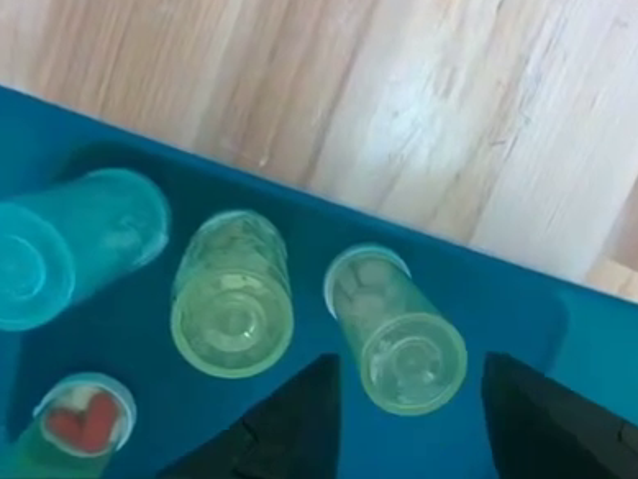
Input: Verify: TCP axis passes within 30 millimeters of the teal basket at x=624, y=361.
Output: No.
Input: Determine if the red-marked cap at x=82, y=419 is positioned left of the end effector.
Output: Yes.
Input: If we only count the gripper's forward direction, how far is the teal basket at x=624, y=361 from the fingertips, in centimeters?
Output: About 5 centimeters.
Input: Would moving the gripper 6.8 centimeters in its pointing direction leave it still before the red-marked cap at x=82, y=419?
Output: No.
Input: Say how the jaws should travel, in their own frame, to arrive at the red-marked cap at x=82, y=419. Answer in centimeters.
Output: 9 centimeters left / 4 centimeters down / 4 centimeters forward.
